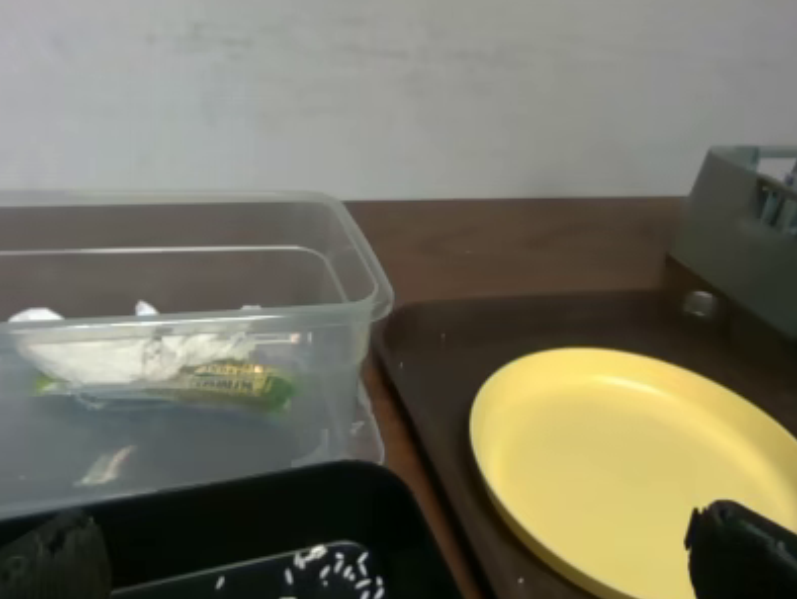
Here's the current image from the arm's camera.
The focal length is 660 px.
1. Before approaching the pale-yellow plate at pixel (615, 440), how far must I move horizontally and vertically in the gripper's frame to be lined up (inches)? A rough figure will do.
5 inches to the right / 6 inches down
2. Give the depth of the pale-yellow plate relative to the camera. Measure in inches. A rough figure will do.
~14 inches
